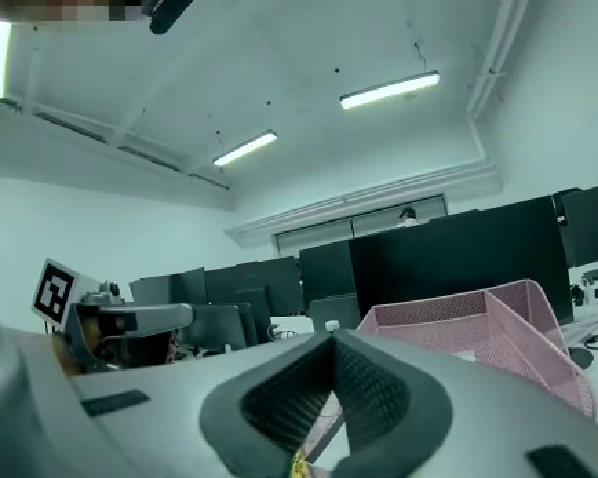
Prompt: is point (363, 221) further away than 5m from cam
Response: No.

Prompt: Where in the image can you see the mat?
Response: The camera can't see the mat from here.

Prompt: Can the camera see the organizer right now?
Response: Yes.

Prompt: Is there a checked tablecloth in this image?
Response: No.

